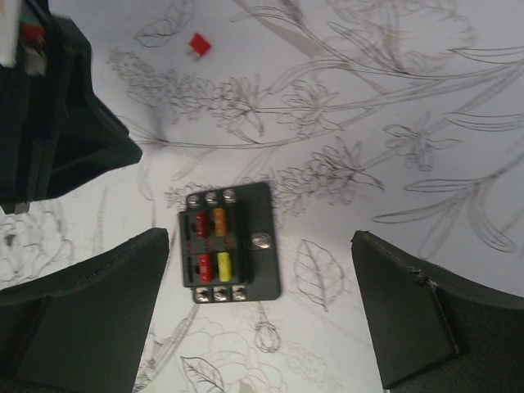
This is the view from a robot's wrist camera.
fingers to the red fuse near (205, 264) forward along the approach axis: 2.5 cm.
the fuse box near (228, 245) sideways correction: 2.0 cm to the left.
distance, fingertips to the small metal stud near (260, 241): 8.9 cm.
fingertip-to-red fuse near (205, 264) lateral offset: 3.5 cm to the left.
range to the fuse box near (228, 245): 22.6 cm.
